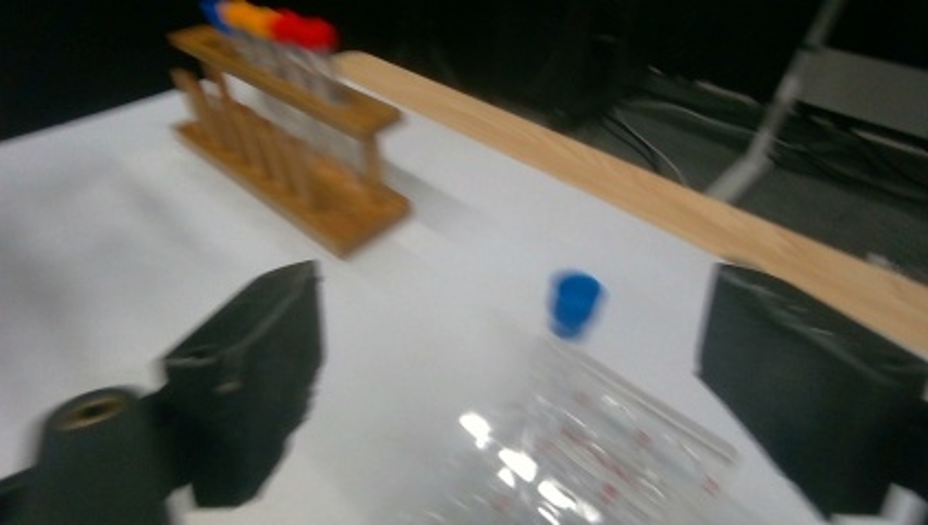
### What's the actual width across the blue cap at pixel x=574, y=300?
1.5 cm

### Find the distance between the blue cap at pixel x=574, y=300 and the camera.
14.9 cm

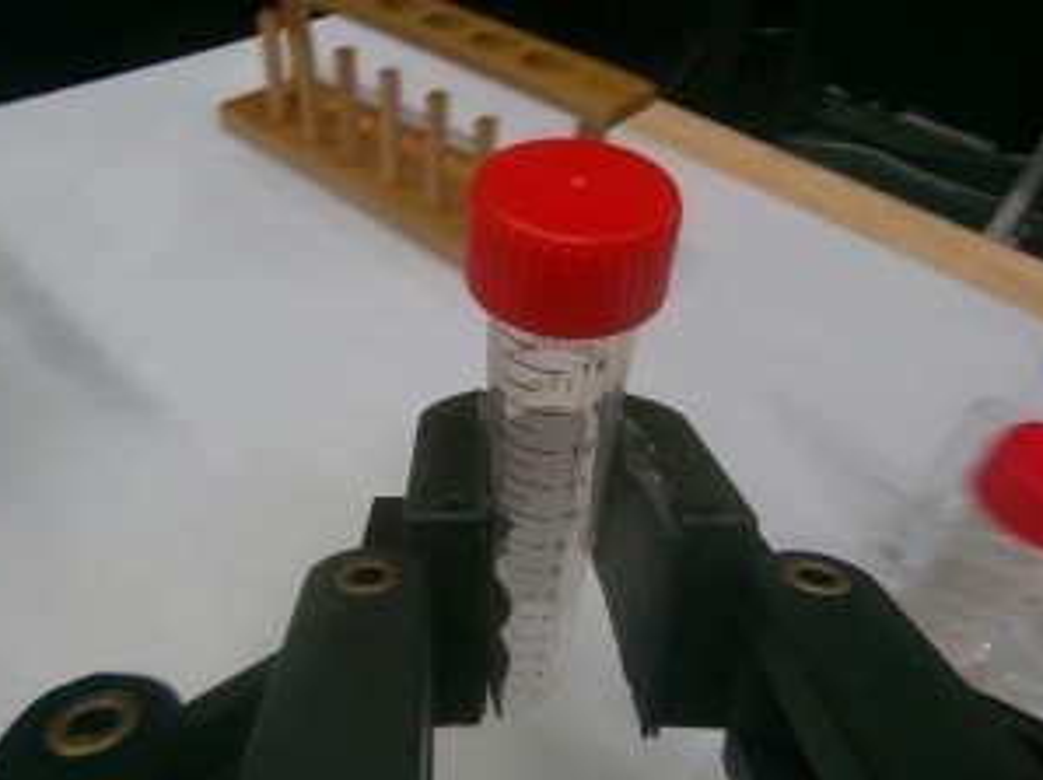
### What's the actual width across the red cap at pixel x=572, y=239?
1.7 cm

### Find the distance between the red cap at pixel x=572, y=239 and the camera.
5.7 cm

